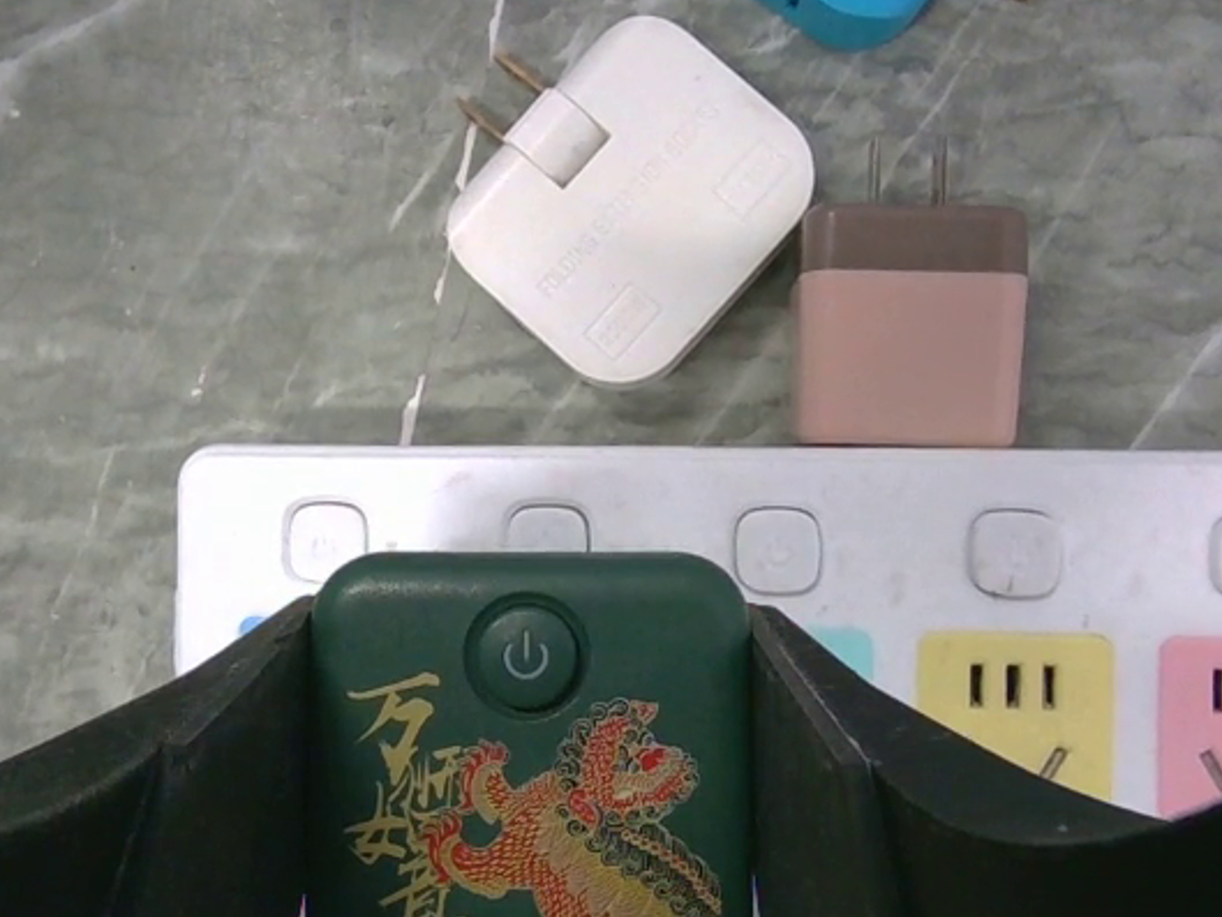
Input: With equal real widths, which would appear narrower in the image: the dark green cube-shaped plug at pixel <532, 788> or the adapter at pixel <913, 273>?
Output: the adapter
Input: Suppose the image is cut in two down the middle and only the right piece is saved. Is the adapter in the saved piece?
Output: yes
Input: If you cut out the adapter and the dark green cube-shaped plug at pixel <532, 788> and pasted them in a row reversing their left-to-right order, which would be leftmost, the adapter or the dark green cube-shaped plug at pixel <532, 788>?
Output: the adapter
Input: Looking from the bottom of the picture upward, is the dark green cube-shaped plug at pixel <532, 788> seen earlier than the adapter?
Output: yes
